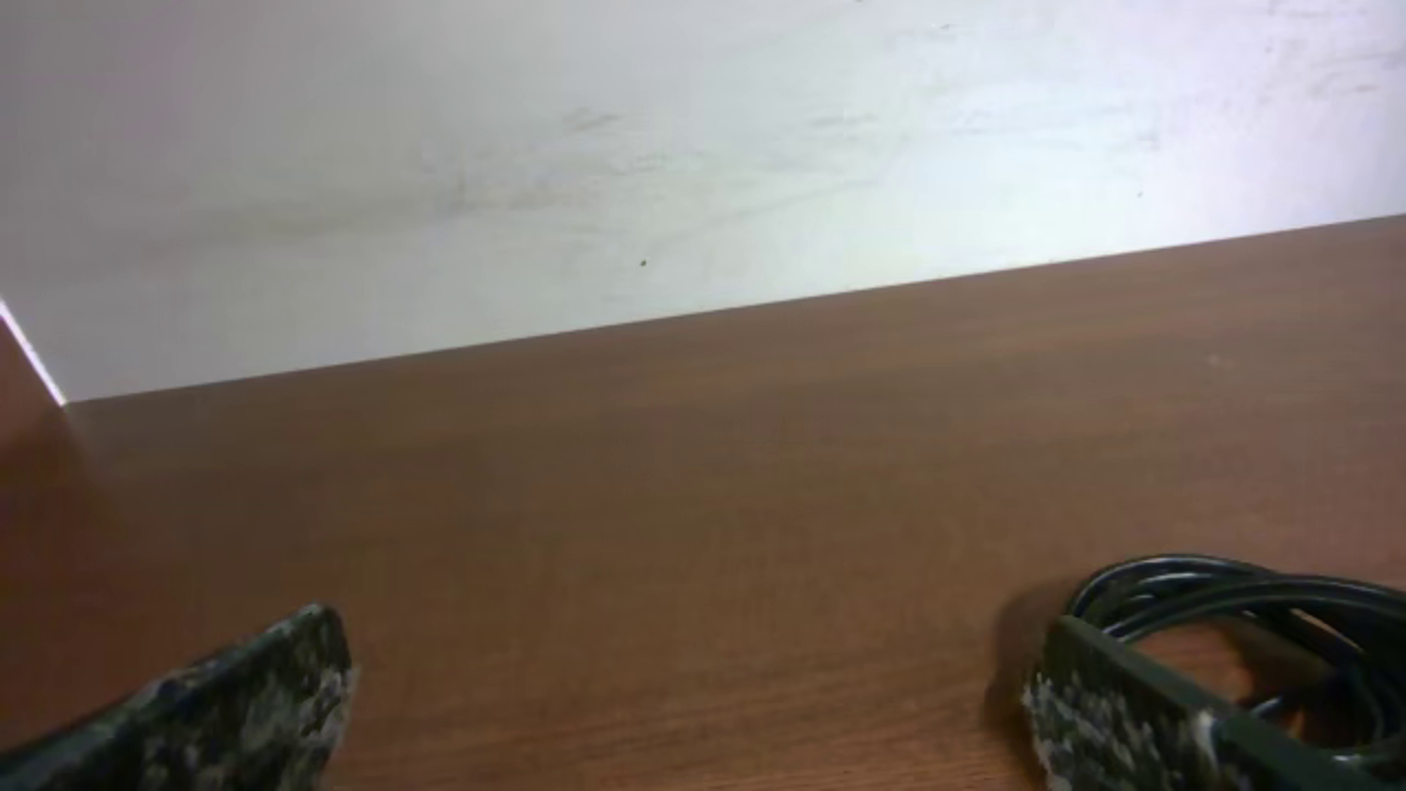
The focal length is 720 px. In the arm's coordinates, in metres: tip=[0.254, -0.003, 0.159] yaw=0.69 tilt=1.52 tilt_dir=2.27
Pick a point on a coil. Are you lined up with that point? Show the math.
Coil: pixel (1231, 605)
Going straight down, the gripper lands: below the picture
Offset right in the picture: about 0.181 m
Offset up in the picture: about 0.131 m
Picture right, in the arm's axes = (cos(yaw), sin(yaw)) = (cos(0.69), sin(0.69)) = (0.771, 0.637)
Picture up, in the arm's axes = (-sin(yaw), cos(yaw)) = (-0.637, 0.771)
Move = offset right * picture right + offset up * picture up = 0.181 * (0.771, 0.637) + 0.131 * (-0.637, 0.771) = (0.056, 0.216) m
Target = tip + move = (0.254, -0.003) + (0.056, 0.216) = (0.310, 0.213) m
Distance to move = sqrt(0.056^2 + 0.216^2) = 0.223 m
Lined up (within 0.02 m)? 0.223 >= 0.02, so no
